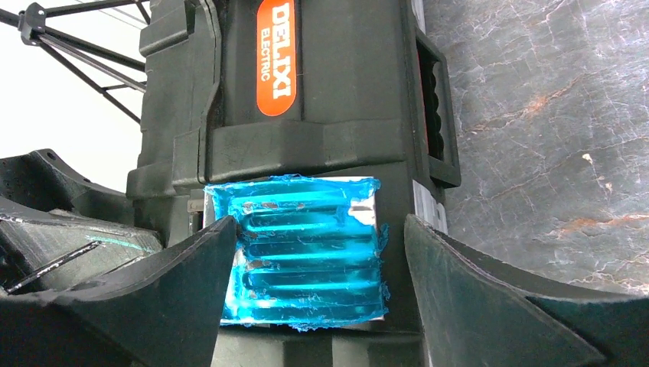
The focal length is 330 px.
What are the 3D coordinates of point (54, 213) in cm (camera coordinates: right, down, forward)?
(-17.3, 1.9, 21.1)

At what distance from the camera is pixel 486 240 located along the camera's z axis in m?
0.281

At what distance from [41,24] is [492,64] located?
0.632 meters

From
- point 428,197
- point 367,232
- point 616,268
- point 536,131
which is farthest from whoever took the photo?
point 536,131

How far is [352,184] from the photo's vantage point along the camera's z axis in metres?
0.149

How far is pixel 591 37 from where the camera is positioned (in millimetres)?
251

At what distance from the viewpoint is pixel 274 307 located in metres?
0.144

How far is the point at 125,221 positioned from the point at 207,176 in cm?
12.4

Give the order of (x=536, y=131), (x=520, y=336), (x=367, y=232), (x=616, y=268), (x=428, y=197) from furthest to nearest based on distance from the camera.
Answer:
(x=536, y=131)
(x=616, y=268)
(x=428, y=197)
(x=367, y=232)
(x=520, y=336)

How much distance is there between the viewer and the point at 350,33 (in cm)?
17.5

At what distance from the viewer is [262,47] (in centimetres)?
19.1

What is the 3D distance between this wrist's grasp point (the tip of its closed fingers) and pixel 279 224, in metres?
0.018

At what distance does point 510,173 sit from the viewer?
0.275 metres

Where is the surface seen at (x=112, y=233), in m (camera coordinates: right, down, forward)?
(-0.131, 0.030, 0.203)

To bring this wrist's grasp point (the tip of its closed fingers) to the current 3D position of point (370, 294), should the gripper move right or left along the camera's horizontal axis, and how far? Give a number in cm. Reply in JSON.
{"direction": "right", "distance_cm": 2.2}

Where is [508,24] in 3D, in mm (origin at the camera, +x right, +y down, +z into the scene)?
(165, -143, 291)

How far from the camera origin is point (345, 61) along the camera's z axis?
0.567ft

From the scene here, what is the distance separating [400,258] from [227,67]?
0.141 meters

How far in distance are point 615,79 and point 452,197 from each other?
0.473 feet

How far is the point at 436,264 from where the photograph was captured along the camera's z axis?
0.107m

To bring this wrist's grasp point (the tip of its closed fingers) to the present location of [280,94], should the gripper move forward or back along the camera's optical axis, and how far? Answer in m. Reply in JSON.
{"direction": "forward", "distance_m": 0.031}

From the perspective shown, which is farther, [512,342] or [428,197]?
[428,197]

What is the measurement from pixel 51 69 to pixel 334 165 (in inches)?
34.13

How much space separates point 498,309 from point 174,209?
7.82 inches

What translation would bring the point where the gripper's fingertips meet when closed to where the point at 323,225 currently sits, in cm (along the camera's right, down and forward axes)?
(0.1, 0.1, -0.1)

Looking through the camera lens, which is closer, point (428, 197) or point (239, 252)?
point (239, 252)

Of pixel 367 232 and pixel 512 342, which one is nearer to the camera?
pixel 512 342
